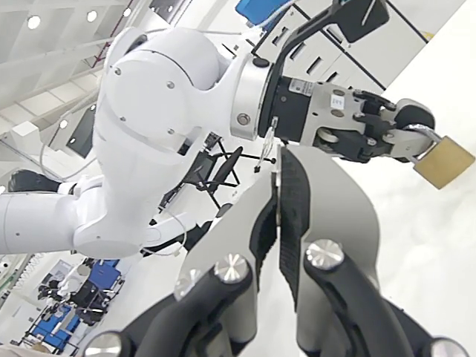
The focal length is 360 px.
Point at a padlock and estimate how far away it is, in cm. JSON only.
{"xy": [445, 160], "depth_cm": 31.5}
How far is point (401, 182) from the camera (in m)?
0.408
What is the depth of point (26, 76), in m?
5.291
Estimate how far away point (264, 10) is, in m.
2.127
